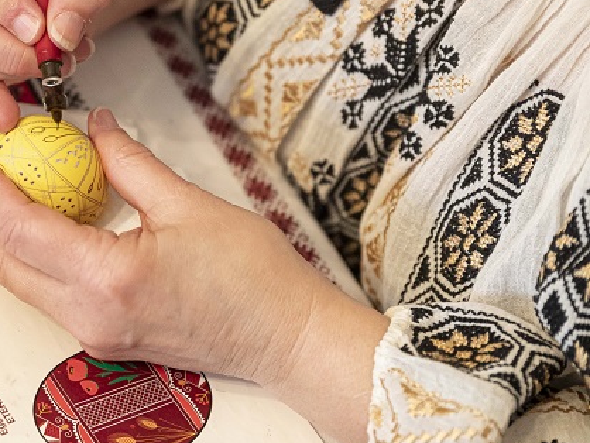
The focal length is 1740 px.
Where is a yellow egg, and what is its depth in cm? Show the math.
Location: (54, 167)
Endpoints: (0, 133), (103, 205)
Apparent size = √((103 − 0)² + (205 − 133)²) = 126 px
True size ≈ 5.2 cm
Distance = focal length × true size / apparent size = 1740 × 5.2 / 126 = 71.8 cm
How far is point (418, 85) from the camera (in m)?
0.769
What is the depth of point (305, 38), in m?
0.801
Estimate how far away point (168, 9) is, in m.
0.872
